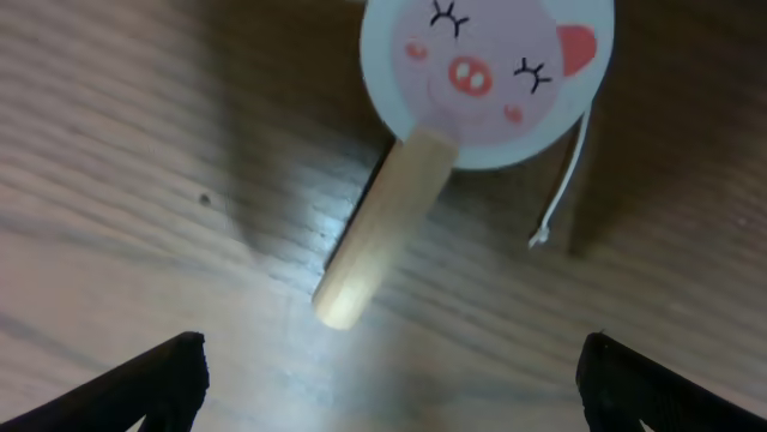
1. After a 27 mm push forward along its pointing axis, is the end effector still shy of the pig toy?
no
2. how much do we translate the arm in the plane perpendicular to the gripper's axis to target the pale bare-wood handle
Move 0 mm right and 29 mm up to align with the pale bare-wood handle.
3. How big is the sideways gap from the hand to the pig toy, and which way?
Should be 21 mm right.
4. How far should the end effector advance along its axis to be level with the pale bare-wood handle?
About 12 mm along the axis.
